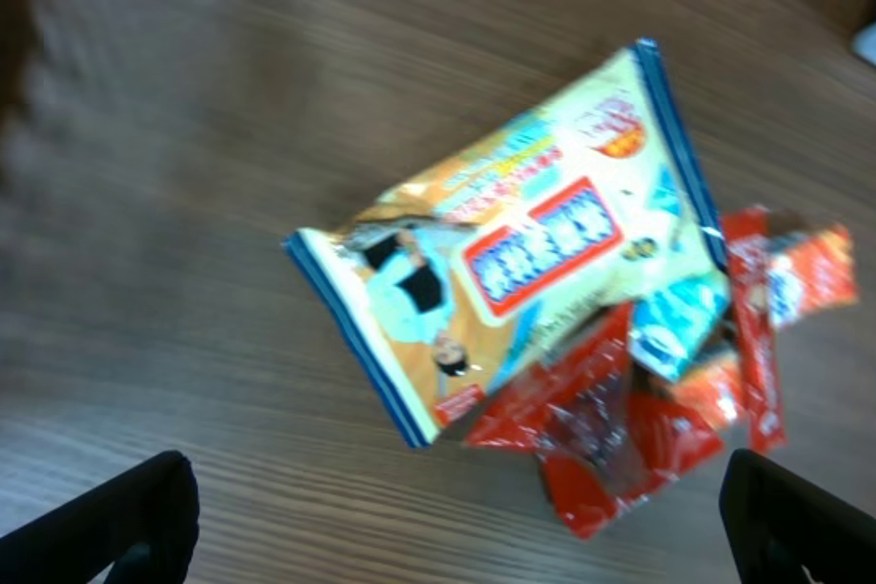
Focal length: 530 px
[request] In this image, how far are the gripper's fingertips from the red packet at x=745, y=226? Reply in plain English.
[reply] Straight-line range from the fingertips to the red packet at x=745, y=226: 27.8 cm.
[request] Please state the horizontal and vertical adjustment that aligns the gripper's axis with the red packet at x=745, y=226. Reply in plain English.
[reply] The sideways and vertical offset from the gripper's axis to the red packet at x=745, y=226 is 16.6 cm right and 2.7 cm down.
